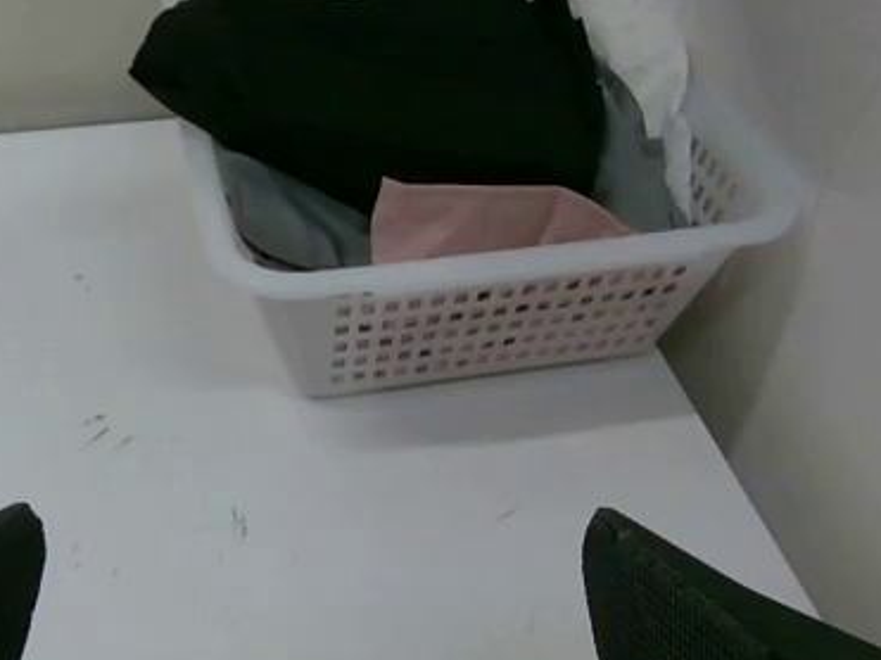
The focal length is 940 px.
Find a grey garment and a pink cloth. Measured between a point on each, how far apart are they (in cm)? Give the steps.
Grey garment: at (635, 167), depth ~ 44.1 cm
Pink cloth: at (423, 224), depth ~ 38.9 cm
Gap in the image plane ~ 11.1 cm
Depth gap = 44.1 - 38.9 = 5.2 cm
Straight-line distance = sqrt(gap in the image plane**2 + depth gap**2) = sqrt(11.1**2 + 5.2**2) = 12.3 cm
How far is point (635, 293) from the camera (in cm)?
42.0
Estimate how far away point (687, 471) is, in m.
0.43
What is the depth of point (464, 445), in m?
0.44
